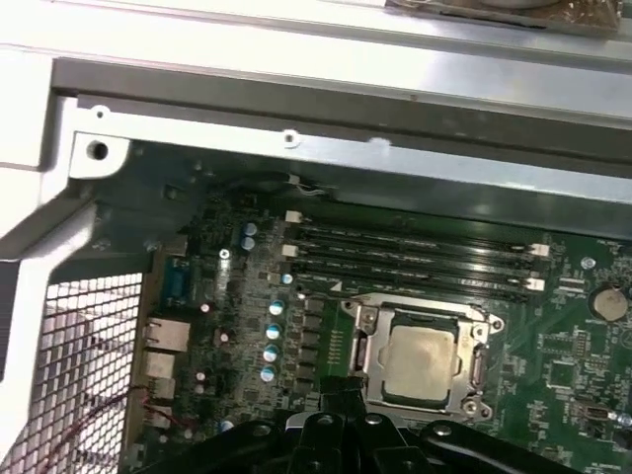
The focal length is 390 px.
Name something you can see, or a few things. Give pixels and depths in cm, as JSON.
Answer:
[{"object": "thin silver cpu cover", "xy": [420, 363], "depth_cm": 23.8}]

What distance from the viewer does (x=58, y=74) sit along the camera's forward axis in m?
0.101

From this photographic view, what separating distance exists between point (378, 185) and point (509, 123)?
0.333 feet

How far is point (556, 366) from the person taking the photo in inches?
9.63

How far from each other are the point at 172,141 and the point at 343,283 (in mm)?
165

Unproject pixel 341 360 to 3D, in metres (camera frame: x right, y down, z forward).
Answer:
(0.017, 0.075, 0.247)

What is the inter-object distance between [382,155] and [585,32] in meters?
0.269

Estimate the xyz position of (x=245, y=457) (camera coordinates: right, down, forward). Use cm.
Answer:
(-1.8, 5.6, 10.1)

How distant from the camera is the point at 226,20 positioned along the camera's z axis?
0.903 ft

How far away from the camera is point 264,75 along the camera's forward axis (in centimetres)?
27.6

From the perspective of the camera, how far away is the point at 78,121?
102mm

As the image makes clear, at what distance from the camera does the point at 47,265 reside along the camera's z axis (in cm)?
11.6

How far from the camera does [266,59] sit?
0.901 ft

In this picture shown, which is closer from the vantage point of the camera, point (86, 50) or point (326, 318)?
point (326, 318)

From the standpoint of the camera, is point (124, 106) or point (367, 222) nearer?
point (124, 106)

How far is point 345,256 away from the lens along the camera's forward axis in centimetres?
24.6

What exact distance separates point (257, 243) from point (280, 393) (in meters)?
0.096
